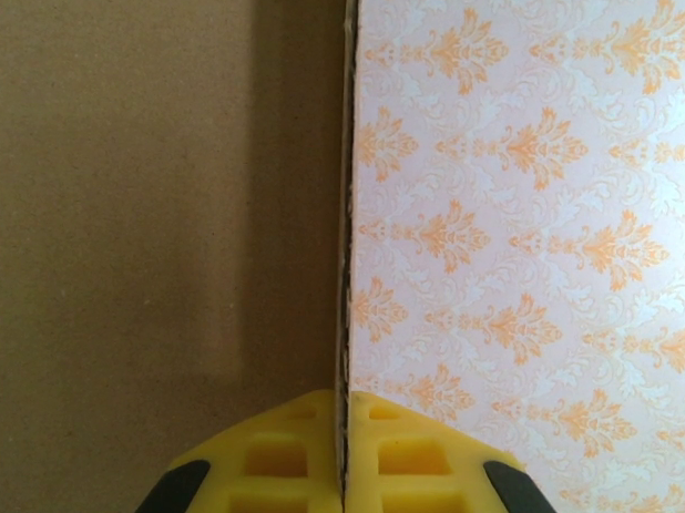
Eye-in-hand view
From where the picture was taken, point (625,49) is about 29.3 centimeters away.
By my estimate, point (603,62) is 29.8 centimeters from the camera.
Point (607,462) has a depth from the camera of 35.3 centimeters.
Looking through the camera, point (143,300) is about 11.5 centimeters away.
